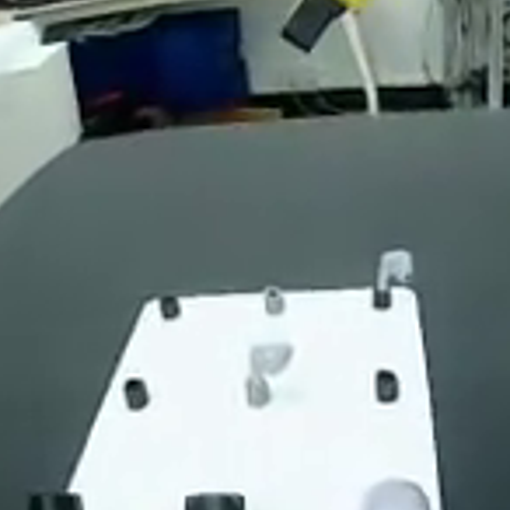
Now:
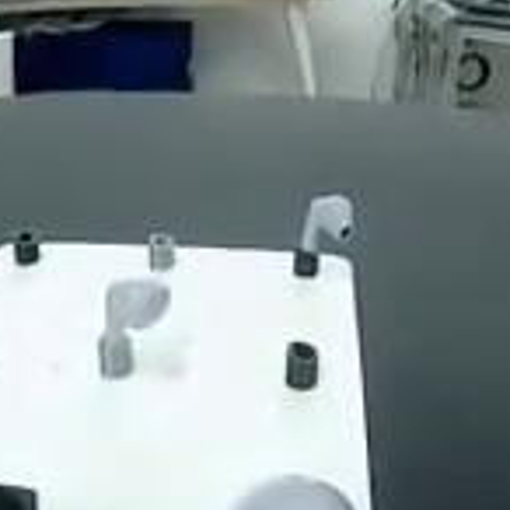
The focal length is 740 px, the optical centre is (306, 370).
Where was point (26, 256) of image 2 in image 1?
[170, 312]
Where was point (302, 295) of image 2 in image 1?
[382, 331]
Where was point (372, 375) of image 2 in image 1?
[436, 386]
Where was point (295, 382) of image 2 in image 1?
[383, 398]
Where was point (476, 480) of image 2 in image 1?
[509, 456]
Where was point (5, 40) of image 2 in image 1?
[60, 50]
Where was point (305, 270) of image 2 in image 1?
[381, 303]
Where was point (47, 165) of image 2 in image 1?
[157, 218]
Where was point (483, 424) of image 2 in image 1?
out of view
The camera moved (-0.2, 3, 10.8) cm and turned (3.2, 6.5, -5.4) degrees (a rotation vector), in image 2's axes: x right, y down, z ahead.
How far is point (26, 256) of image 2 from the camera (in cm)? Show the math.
Match in image 1: (170, 312)
Lens distortion: too large to triangulate
Depth ≈ 29.6 cm
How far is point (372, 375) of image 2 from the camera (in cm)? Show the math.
Match in image 1: (436, 386)
Lens distortion: small
Without the rotation = (436, 386) rotated by (-3.2, -6.5, 5.4) degrees = (347, 435)
Shift in y = 435 - 375 = 60 px
Pixels from centre = 435 - 370 = 65 px
Depth = (focal length * move down - pixels from centre * move ahead) / shift = (740 * 3 - 65 * 10.8) / 60 = (2220 - 702) / 60 = 1518 / 60 = 25.3 cm
